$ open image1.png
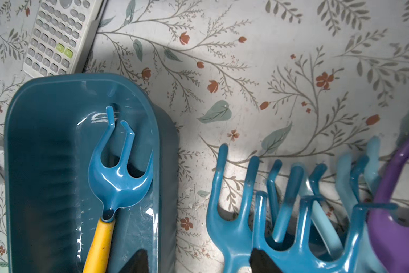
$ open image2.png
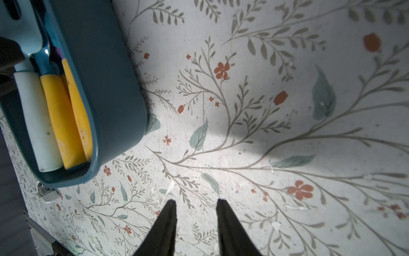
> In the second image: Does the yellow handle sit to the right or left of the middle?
left
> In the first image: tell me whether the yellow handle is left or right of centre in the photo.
left
